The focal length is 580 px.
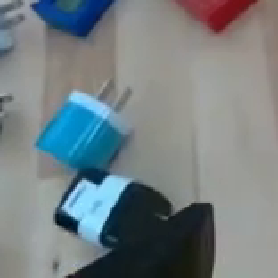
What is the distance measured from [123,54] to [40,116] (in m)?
0.059

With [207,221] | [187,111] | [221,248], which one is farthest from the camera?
[187,111]

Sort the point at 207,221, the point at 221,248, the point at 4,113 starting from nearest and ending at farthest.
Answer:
the point at 207,221, the point at 221,248, the point at 4,113

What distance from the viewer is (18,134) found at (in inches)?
14.17

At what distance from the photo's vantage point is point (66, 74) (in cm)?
36.6

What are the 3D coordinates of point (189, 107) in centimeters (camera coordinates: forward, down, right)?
(31.7, -1.7, 2.8)

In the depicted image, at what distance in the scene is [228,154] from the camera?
0.294 m

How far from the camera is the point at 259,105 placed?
0.980 ft

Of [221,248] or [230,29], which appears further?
[230,29]

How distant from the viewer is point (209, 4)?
32.2 centimetres

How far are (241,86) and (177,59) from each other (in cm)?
4.5

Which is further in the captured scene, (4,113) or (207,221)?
(4,113)

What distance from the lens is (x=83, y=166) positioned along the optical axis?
308 millimetres

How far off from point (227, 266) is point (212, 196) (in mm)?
36

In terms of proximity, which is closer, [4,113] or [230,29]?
[230,29]

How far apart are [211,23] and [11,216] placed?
0.484 ft

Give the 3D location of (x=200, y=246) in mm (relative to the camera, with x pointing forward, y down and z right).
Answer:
(96, 18, 10)

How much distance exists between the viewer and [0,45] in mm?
387

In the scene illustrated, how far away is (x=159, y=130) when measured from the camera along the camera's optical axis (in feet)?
1.047

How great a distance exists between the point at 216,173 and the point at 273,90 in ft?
0.176

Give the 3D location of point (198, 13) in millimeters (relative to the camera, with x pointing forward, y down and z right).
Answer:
(329, -71, 33)

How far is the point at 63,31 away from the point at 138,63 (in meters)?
0.062

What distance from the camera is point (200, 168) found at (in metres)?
0.297
